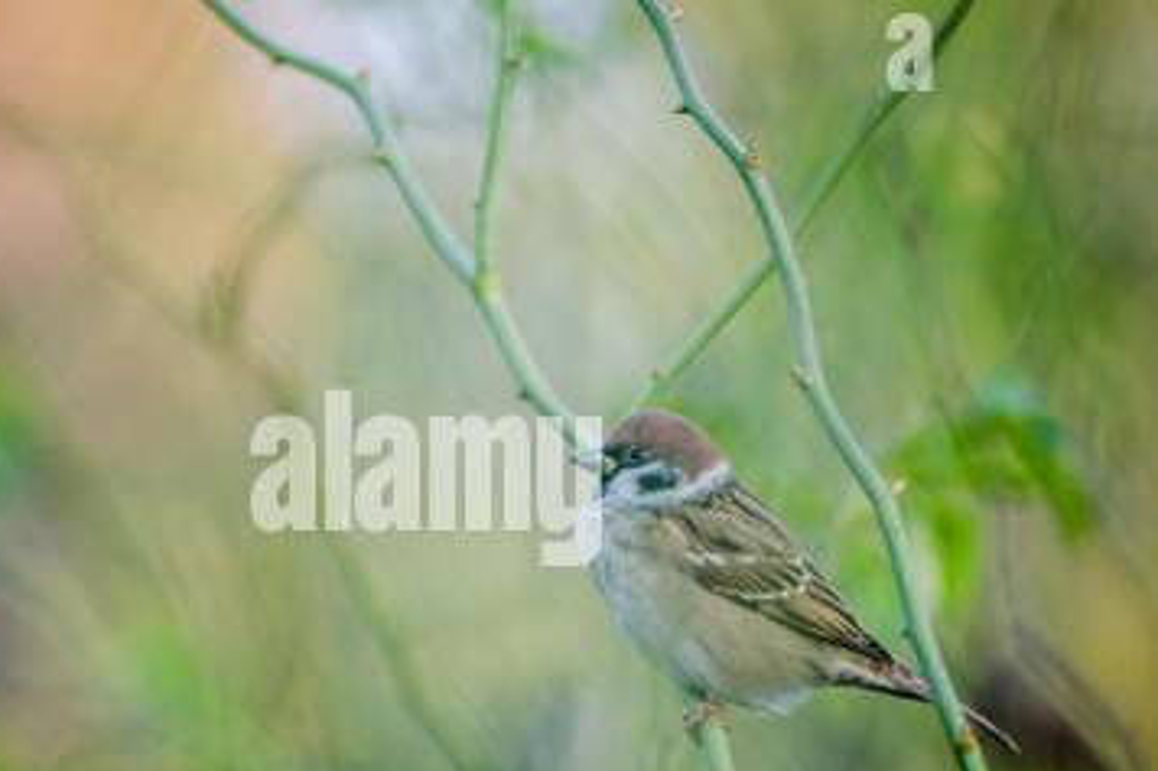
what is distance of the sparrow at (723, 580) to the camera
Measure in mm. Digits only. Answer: 688
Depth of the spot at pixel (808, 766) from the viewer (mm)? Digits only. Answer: 745
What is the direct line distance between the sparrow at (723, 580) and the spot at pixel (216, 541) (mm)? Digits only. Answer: 158
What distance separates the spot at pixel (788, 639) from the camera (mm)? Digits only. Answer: 681
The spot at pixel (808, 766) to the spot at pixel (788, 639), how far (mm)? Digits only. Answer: 76
